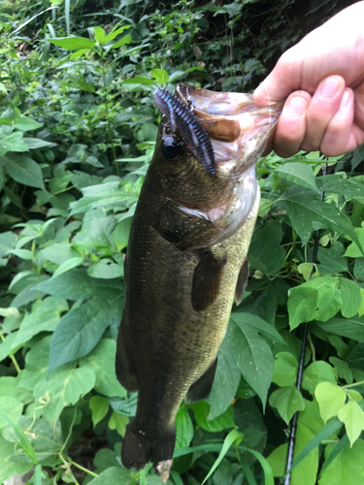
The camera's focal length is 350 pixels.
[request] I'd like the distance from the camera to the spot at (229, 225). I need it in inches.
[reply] Depth: 11.6in.
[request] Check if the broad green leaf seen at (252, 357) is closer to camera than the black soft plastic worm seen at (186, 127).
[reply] No
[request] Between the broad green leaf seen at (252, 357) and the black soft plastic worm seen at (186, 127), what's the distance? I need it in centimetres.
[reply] 23.4cm
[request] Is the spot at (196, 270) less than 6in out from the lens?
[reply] No
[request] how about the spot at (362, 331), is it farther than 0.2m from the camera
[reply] Yes
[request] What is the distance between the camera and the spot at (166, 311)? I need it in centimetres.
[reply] Looks like 33.2cm.
